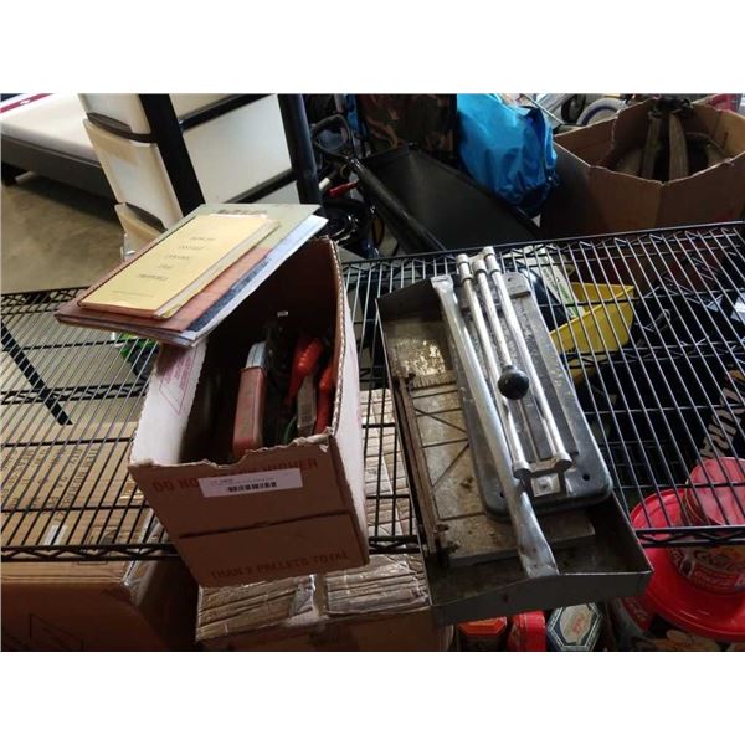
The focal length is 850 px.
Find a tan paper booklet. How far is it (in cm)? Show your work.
Position in the image: (180, 266)
Opposite edges: (88, 308), (270, 219)
Size in the image = sqrt((270 - 88)**2 + (308 - 219)**2) = 203 px
Actual size ~ 23.2 cm
Depth = focal length * actual size / size in the image = 850 * 23.2 / 203 = 97.1 cm
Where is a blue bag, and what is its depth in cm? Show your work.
Position in the image: (507, 149)
Opposite edges: (462, 94), (544, 200)
Size in the image = sqrt((544 - 462)**2 + (200 - 94)**2) = 134 px
Actual size ~ 27.8 cm
Depth = focal length * actual size / size in the image = 850 * 27.8 / 134 = 176.3 cm
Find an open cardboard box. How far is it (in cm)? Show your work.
Position in the image: (288, 473)
Opposite edges: (239, 582), (303, 247)
Size in the image = sqrt((303 - 239)**2 + (582 - 247)**2) = 341 px
Actual size ~ 33.7 cm
Depth = focal length * actual size / size in the image = 850 * 33.7 / 341 = 84.0 cm
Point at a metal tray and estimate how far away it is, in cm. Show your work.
Position in the image: (457, 502)
Opposite edges: (378, 301), (561, 604)
Size in the image = sqrt((561 - 378)**2 + (604 - 301)**2) = 354 px
Actual size ~ 36.0 cm
Depth = focal length * actual size / size in the image = 850 * 36.0 / 354 = 86.4 cm
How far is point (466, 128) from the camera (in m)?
1.82
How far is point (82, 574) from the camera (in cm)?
103.2
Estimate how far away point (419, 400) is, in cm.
100.4
